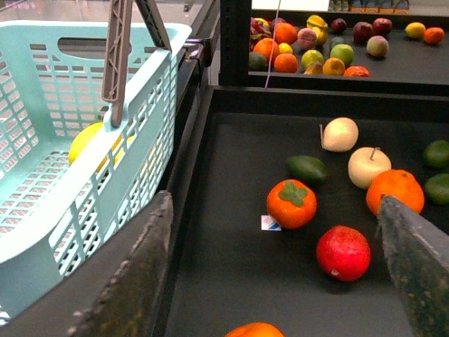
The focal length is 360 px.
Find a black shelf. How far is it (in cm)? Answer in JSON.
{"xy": [225, 271], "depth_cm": 56.9}
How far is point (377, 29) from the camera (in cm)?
154.9
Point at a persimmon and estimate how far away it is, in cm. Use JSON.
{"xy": [290, 203], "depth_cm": 62.4}
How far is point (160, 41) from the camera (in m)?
0.365
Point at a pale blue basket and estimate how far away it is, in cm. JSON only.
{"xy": [16, 180], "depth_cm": 49.1}
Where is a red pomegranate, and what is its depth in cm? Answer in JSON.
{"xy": [342, 252], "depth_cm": 53.9}
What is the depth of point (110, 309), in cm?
6.9
